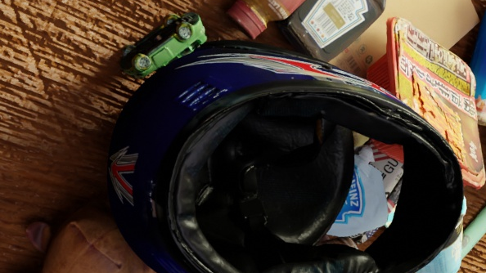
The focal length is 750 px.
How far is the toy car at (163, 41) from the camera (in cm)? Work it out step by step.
Endpoints: (124, 73), (201, 18)
Physical size ≈ 9.3 cm
Size in pixels = √((201 - 124)² + (73 - 18)²) = 95 px
Distance = focal length · physical size / size in pixels = 750 · 9.3 / 95 = 73.4 cm
